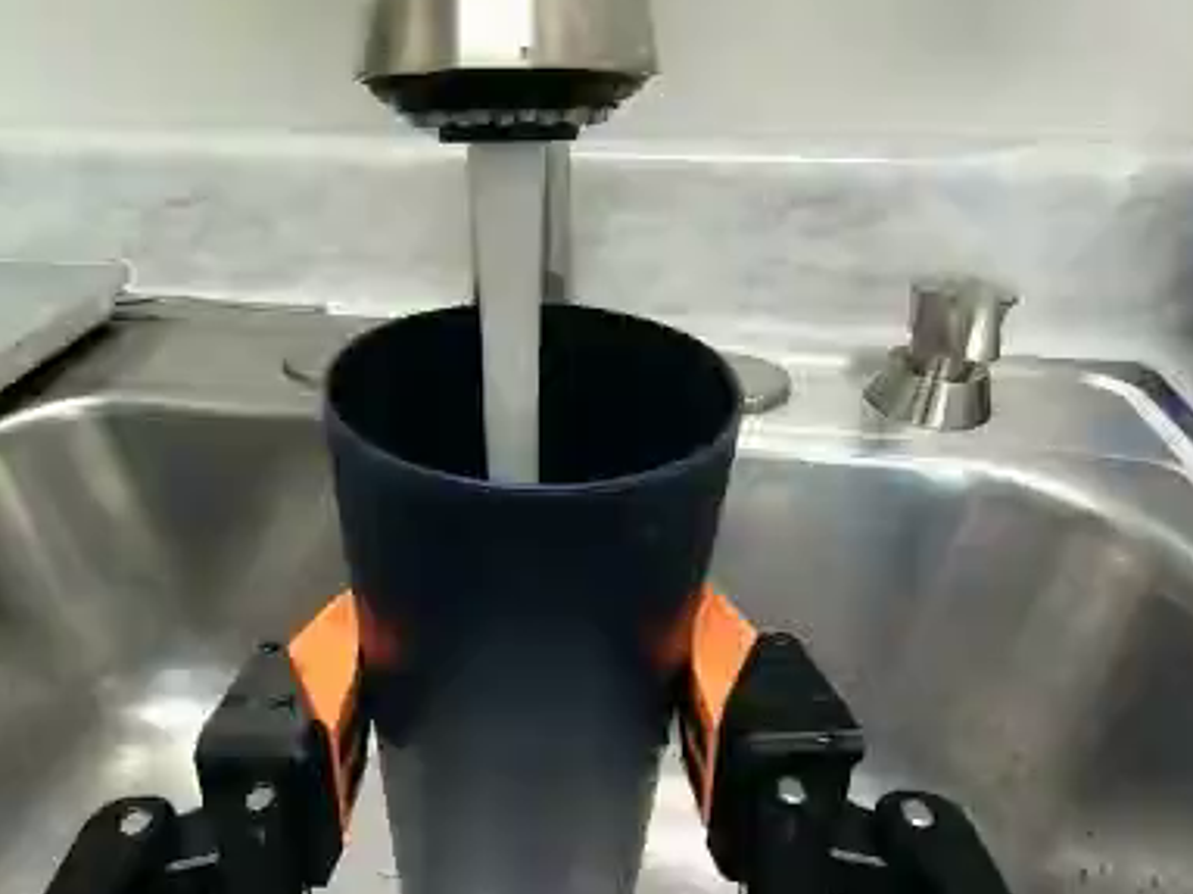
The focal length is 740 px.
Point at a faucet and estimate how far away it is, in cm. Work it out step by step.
Location: (929, 384)
Edge pixels: (921, 425), (957, 276)
Size in pixels = √((957 - 921)² + (425 - 276)²) = 153 px
Actual size ≈ 6.5 cm
Depth = focal length · actual size / size in pixels = 740 · 6.5 / 153 = 31.4 cm
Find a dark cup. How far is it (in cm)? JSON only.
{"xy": [527, 608], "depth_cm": 10.8}
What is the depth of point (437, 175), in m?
0.414
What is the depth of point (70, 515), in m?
0.386
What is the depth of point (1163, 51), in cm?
34.1
